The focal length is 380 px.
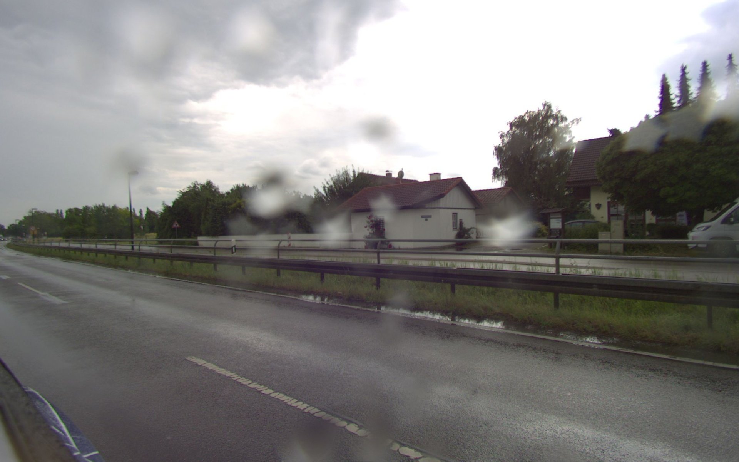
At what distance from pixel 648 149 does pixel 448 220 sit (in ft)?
38.6

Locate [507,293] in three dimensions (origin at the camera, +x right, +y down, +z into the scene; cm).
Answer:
(298, 130, 796)

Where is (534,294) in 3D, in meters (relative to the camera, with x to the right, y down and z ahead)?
(3.36, 1.24, 7.58)

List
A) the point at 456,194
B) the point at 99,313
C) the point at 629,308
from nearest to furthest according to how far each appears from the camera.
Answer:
the point at 629,308, the point at 99,313, the point at 456,194

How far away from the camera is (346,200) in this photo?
34582 mm

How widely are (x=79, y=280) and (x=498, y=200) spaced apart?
31.1 m

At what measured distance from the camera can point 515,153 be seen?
5085 centimetres

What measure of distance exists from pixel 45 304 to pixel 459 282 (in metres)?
9.11

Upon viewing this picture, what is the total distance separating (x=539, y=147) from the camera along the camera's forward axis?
49.5m

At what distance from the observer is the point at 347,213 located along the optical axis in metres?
28.9

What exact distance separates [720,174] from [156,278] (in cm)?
2250

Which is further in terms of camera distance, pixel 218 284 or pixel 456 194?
pixel 456 194

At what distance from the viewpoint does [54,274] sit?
16094 mm

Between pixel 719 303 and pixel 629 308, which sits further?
pixel 629 308

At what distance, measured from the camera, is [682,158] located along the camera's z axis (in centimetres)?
1665

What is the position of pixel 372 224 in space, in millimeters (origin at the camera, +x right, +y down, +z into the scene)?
(639, -376, 27381)

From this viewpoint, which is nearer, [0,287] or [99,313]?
[99,313]

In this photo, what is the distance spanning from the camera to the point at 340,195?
33563 millimetres

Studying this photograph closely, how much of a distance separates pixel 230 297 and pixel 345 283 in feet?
15.4

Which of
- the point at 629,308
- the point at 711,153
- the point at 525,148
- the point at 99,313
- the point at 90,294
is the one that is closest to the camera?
the point at 629,308

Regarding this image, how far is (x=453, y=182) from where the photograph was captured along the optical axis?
26522 millimetres

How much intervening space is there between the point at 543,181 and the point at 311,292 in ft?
171

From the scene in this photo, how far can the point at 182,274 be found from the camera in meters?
14.5
